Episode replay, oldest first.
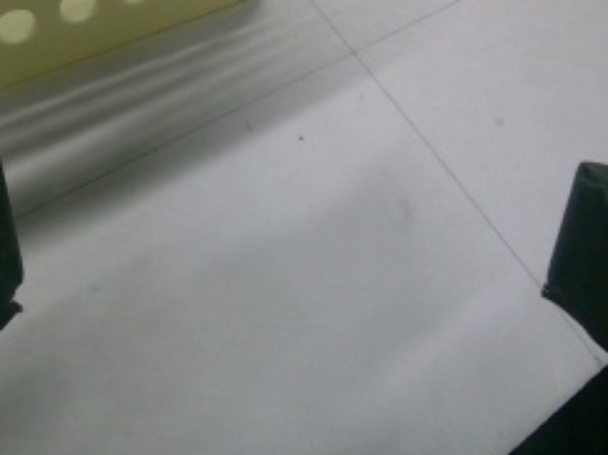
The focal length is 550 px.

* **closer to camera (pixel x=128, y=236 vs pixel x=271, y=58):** pixel x=128, y=236
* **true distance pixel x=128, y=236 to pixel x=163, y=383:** 1.4 in
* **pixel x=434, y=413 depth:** 5.2 in
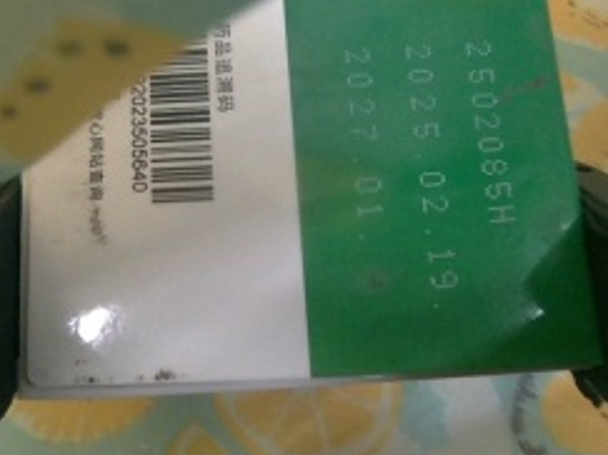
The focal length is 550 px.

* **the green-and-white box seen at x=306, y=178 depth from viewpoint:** 3.2 in
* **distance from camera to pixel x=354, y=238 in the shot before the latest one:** 5.6 in
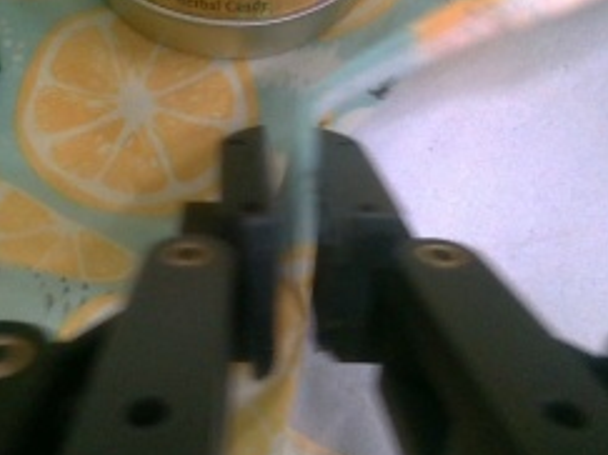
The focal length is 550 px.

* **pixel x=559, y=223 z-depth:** 4.7 in
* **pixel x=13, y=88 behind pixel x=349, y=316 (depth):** 0.9 in
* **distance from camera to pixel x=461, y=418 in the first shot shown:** 5.2 in
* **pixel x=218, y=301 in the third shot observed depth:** 2.7 in
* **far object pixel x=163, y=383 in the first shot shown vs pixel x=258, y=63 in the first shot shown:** pixel x=258, y=63 in the first shot shown
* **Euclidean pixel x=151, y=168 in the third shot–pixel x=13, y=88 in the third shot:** 1.4 in
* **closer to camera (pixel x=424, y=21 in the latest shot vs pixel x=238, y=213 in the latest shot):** pixel x=238, y=213 in the latest shot
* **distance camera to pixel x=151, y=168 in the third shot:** 4.1 in
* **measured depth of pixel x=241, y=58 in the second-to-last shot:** 3.3 in
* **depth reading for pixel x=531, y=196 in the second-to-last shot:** 3.3 in
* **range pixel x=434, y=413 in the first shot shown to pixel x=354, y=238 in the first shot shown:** 1.8 in
